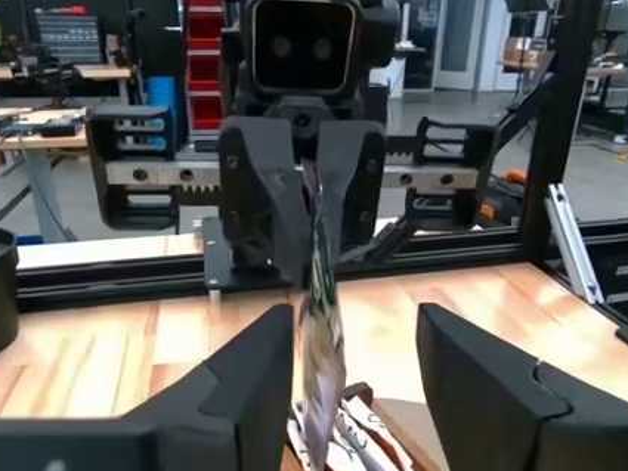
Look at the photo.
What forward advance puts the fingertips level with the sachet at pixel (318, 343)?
0.6 in
